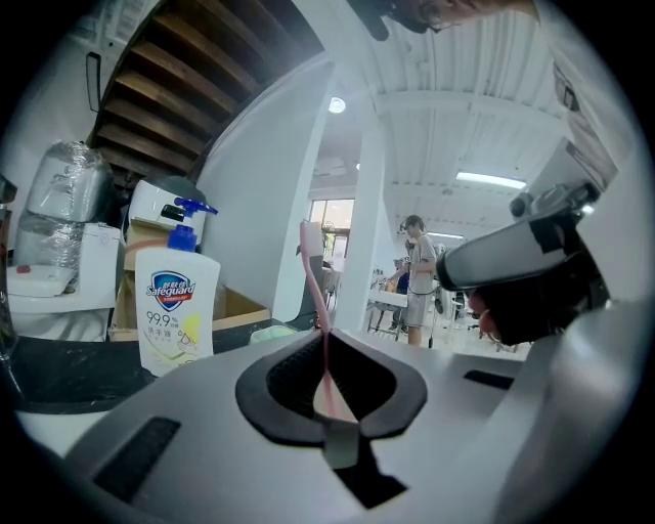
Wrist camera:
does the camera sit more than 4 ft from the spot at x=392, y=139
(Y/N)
Y

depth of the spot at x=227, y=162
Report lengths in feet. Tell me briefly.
Its depth is about 3.7 ft.

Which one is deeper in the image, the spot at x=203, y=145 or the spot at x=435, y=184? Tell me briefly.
The spot at x=435, y=184 lies farther out.

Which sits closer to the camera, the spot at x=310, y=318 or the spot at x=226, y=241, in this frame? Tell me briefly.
The spot at x=226, y=241, it seems.

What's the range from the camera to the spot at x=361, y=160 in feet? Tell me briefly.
It's about 4.8 ft away.

